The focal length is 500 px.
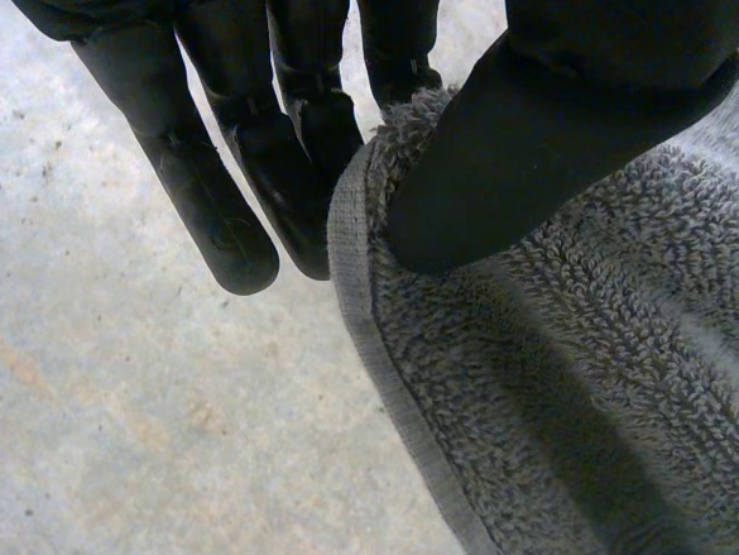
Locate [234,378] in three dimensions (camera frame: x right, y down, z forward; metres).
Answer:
(-0.169, 0.127, 0.623)

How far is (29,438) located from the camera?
0.570 metres

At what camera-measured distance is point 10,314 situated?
59.8 cm

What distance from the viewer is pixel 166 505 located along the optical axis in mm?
576

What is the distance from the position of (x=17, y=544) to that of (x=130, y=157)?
477mm

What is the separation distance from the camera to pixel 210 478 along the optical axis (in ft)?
1.936

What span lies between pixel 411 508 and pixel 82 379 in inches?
16.98

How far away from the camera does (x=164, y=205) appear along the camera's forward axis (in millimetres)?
662

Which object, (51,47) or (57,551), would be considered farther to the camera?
(51,47)

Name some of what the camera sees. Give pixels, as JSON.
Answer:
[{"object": "towel", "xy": [580, 396]}]

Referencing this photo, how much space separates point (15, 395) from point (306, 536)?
0.379m

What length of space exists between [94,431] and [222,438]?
14.8cm

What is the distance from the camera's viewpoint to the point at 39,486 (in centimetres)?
56.1

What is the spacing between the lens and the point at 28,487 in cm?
55.8

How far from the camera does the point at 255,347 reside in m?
0.637

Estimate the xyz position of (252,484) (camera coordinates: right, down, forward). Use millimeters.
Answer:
(-142, 251, 596)
